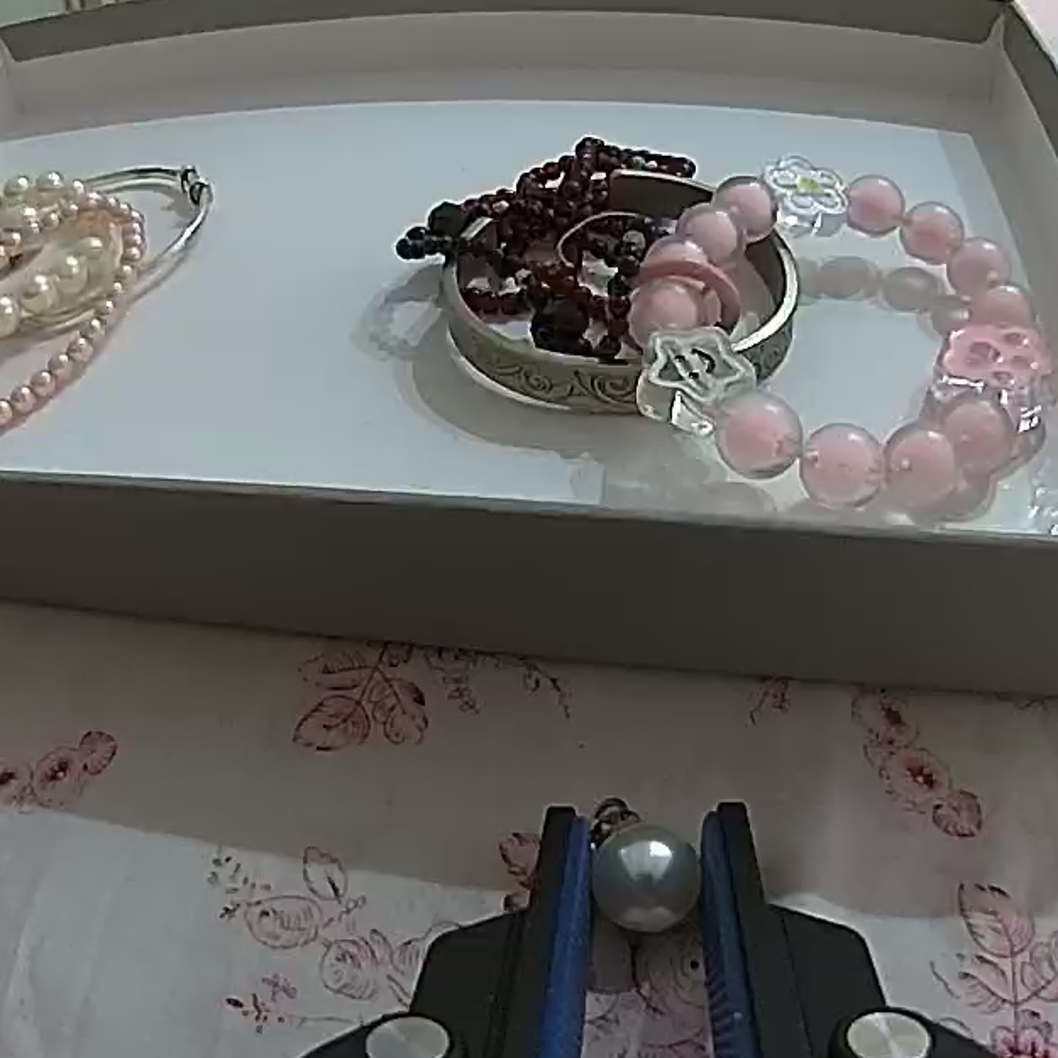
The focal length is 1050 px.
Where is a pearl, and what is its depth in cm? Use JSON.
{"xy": [644, 869], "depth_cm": 11.8}
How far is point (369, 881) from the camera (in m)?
0.128
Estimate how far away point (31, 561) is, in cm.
14.1
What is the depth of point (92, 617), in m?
0.154
